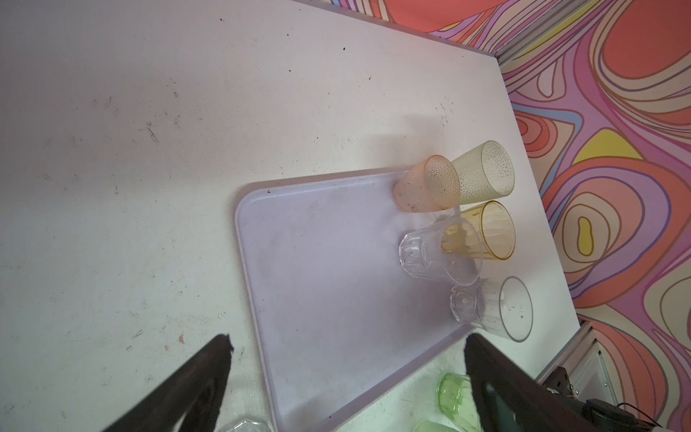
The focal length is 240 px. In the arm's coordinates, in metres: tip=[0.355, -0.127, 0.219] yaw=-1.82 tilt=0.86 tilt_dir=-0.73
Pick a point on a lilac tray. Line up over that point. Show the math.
Lilac tray: pixel (328, 280)
Going straight down, the gripper lands at: (257, 309)
Gap right in the image: about 0.085 m
Gap up in the image: about 0.029 m
Image right, in the arm's axes = (cos(yaw), sin(yaw)) = (cos(-1.82), sin(-1.82)) = (-0.247, -0.969)
Image up, in the arm's axes = (-sin(yaw), cos(yaw)) = (0.969, -0.247)
Move = gap right * image right + gap up * image up = 0.085 * (-0.247, -0.969) + 0.029 * (0.969, -0.247) = (0.007, -0.090) m
Target = tip + move = (0.355, -0.127) + (0.007, -0.090) = (0.362, -0.217) m
Length of the move = sqrt(0.007^2 + (-0.090)^2) = 0.090 m
Lined up to begin with (within 0.02 m)? 0.090 >= 0.02, so no
